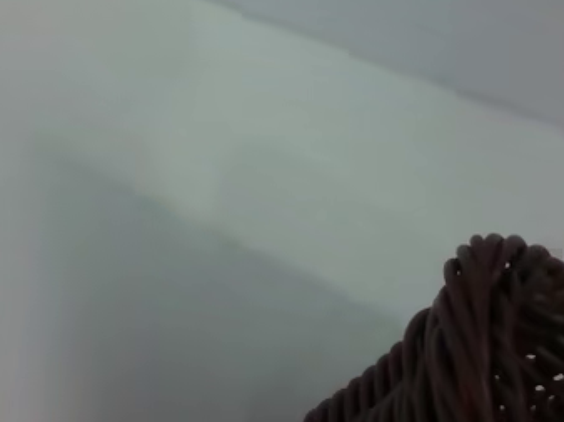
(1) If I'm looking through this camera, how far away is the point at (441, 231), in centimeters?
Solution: About 49.3 centimeters from the camera.
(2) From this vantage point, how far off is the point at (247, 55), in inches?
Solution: I'd estimate 18.2 inches.
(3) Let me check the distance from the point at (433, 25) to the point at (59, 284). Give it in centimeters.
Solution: About 27.6 centimeters apart.
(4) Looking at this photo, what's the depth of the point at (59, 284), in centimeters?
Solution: 32.3 centimeters from the camera.
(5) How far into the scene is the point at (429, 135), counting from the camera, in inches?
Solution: That's 21.1 inches.
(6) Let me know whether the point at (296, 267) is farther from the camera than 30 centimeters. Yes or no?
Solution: Yes
